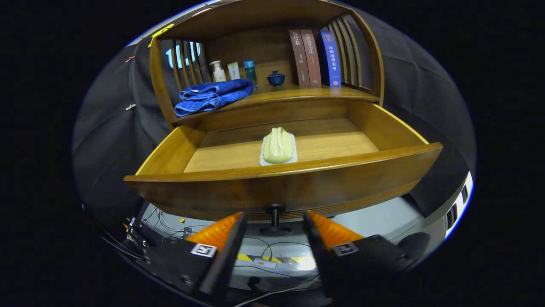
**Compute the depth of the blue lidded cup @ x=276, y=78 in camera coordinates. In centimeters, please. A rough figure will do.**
40 cm, roughly.

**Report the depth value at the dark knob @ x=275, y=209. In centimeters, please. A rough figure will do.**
Estimated at 14 cm.

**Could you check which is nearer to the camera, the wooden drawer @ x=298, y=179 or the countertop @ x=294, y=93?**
The wooden drawer is closer to the camera.

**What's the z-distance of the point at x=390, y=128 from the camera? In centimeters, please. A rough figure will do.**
It's roughly 19 cm from the lens.

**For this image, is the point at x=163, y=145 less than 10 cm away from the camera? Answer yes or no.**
No

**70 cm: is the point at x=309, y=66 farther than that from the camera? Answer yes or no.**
No

